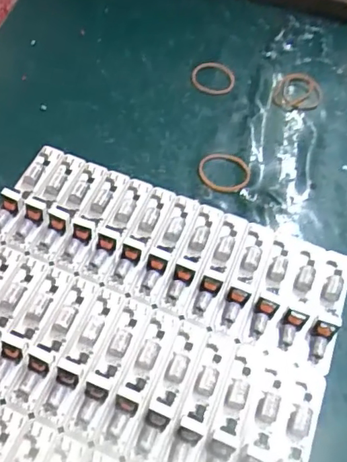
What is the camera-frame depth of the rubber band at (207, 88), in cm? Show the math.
Opposite edges: (190, 78), (235, 78)
True span across the view ≈ 3.2 cm
Apparent span = 235 − 190 = 45 px
Focal length ≈ 540 px
Depth = focal length × true span ÷ apparent span = 540 × 3.2 ÷ 45 = 38.4 cm
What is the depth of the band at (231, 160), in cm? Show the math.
Opposite edges: (197, 172), (251, 172)
True span across the view ≈ 3.3 cm
Apparent span = 251 − 197 = 54 px
Depth = focal length × true span ÷ apparent span = 540 × 3.3 ÷ 54 = 33.0 cm
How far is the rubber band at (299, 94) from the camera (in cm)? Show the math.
Opposite edges: (272, 93), (321, 93)
True span across the view ≈ 3.5 cm
Apparent span = 321 − 272 = 49 px
Depth = focal length × true span ÷ apparent span = 540 × 3.5 ÷ 49 = 38.6 cm
